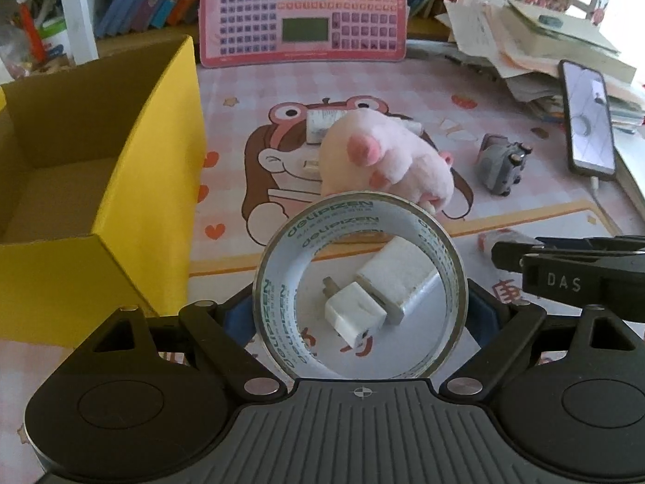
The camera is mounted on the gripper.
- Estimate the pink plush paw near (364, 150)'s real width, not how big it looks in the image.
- 2.2 centimeters
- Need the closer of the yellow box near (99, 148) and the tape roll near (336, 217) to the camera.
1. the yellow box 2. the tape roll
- 2. the tape roll
